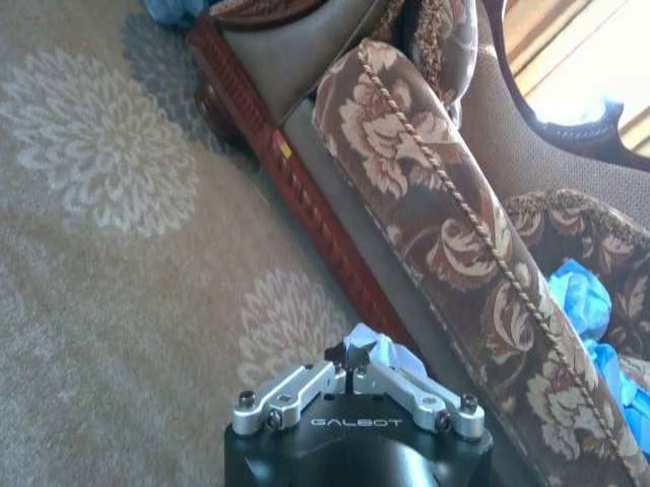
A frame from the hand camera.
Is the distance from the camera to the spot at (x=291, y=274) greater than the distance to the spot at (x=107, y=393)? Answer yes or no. yes
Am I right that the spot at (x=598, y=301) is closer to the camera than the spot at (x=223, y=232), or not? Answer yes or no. no
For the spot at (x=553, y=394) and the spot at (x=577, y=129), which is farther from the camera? the spot at (x=577, y=129)
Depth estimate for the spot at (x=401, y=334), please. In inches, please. around 33.4 in
